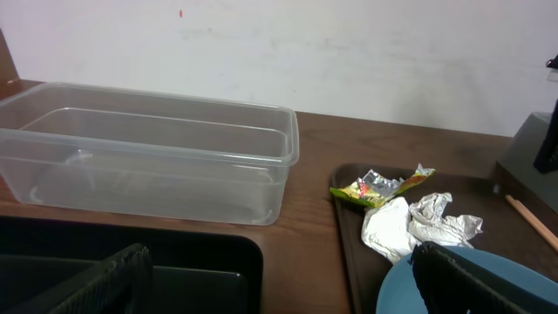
> Quick check: is the end effector to the right of the tissue at pixel (410, 224)?
No
> if the wrapper at pixel (375, 185) stays where it is, does the gripper have to go left to line up with it?
No
